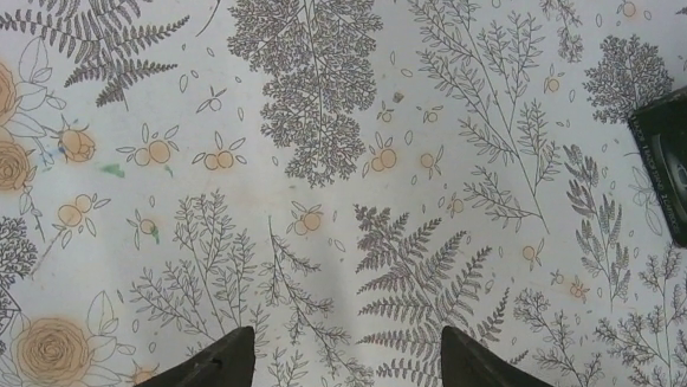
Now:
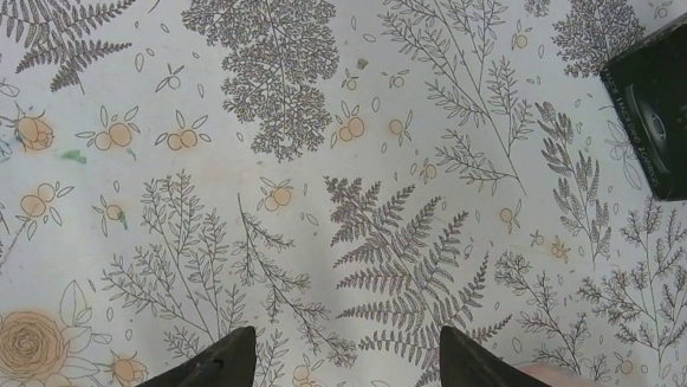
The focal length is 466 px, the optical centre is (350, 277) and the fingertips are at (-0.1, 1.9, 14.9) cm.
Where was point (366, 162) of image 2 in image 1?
[396, 193]
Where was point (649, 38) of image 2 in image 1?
[680, 92]
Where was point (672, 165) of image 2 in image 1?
out of view
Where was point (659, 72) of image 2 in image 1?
out of view
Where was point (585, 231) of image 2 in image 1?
[605, 273]
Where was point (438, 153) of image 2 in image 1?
[466, 188]
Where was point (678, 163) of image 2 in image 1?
out of view
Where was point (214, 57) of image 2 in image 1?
[256, 82]
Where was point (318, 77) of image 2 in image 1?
[355, 108]
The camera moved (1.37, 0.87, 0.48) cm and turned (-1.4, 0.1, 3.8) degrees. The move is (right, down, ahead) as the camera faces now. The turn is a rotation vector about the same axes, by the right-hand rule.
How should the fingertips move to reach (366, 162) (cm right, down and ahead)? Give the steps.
In image 1: (396, 193)
Lens distortion: small
With the camera's turn undone = (396, 193) rotated by (1.4, -0.1, -3.8) degrees = (389, 178)
Shift in x = 389 - 366 = 23 px
Pixels from centre = 389 - 350 = 39 px
Depth = (focal length * move right - pixels from centre * move ahead) / shift = (466 * 1.37 - 39 * 0.48) / 23 = (638.42 - 18.72) / 23 = 619.7 / 23 = 26.9 cm
Right of the camera = (x - centre x) * depth / focal length = (366 - 350) * 26.9 / 466 = 0.9 cm
Down from the camera = (y - centre y) * depth / focal length = (162 - 277) * 26.9 / 466 = -6.6 cm
Offset = (right, down, depth) - fingertips = (0.9, -6.6, 26.9) - (-0.1, 1.9, 14.9) = (1.0, -8.5, 12.0) cm
Between the fingers? no
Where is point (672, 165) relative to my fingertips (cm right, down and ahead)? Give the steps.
In image 1: out of view, so can't triangulate
Depth by eye ≈ 27.9 cm
Right of the camera ≈ 19.5 cm
Down from the camera ≈ -6.8 cm
Offset = (right, down, depth) - fingertips = (19.5, -6.8, 27.9) - (-0.1, 1.9, 14.9) = (19.6, -8.7, 13.0) cm
Between the fingers? no
